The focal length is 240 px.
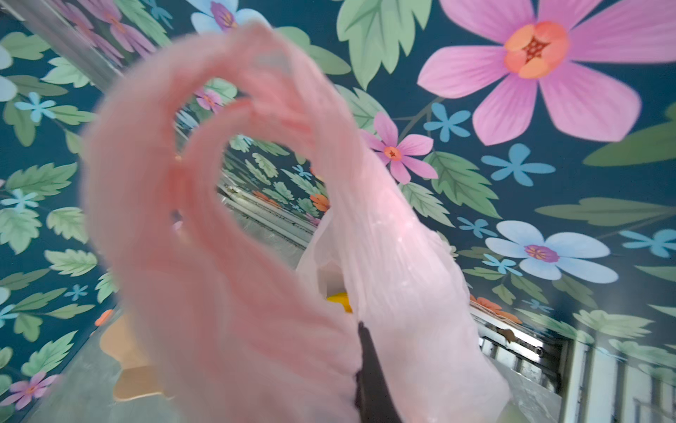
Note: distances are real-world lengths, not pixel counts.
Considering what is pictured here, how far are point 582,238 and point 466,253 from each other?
11.1cm

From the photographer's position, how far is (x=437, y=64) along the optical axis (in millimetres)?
117

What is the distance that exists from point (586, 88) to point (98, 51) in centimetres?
54.3

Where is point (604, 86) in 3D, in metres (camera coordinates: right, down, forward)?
(0.096, -0.043, 0.091)

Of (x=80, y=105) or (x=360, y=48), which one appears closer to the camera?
(x=360, y=48)

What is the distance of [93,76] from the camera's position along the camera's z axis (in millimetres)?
365

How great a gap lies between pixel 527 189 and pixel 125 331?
0.575 m

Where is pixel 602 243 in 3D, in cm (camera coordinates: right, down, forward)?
(15.9, 2.3, 15.1)

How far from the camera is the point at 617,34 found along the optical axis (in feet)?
0.258

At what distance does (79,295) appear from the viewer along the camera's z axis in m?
0.448

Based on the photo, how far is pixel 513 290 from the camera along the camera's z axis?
0.274 meters

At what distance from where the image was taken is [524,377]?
0.963ft

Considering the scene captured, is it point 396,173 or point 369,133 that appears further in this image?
point 396,173

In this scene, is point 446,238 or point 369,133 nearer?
point 369,133

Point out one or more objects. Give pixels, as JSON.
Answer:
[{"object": "fake fruits", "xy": [339, 298]}]

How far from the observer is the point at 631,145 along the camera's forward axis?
100 millimetres

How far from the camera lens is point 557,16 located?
83mm

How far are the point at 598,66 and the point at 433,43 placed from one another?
6.2 cm
